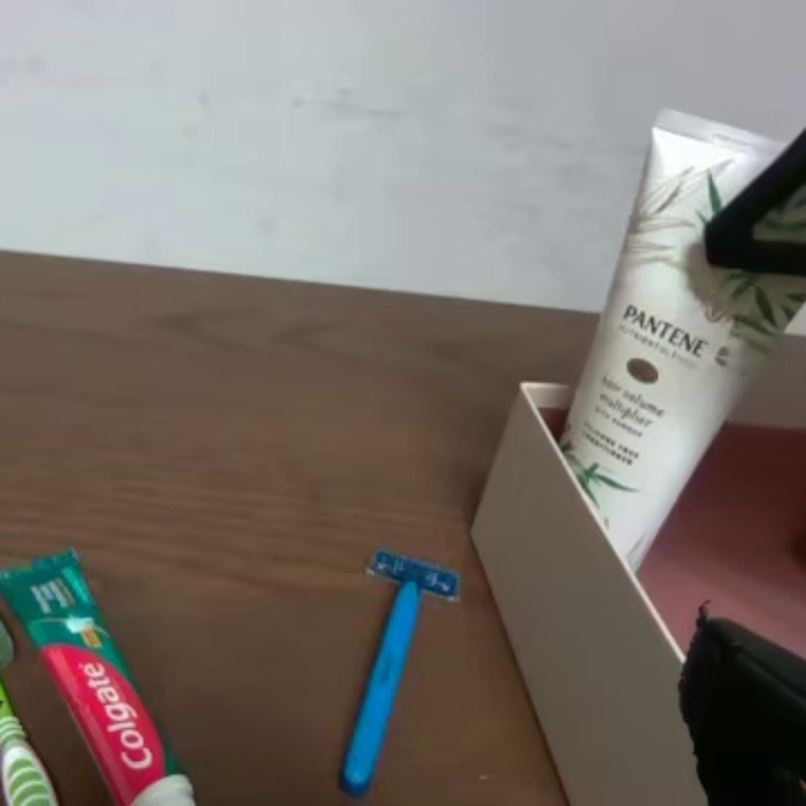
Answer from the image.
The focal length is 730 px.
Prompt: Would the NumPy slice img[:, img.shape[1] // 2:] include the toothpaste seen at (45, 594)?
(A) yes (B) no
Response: B

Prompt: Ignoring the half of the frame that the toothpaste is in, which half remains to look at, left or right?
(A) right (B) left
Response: A

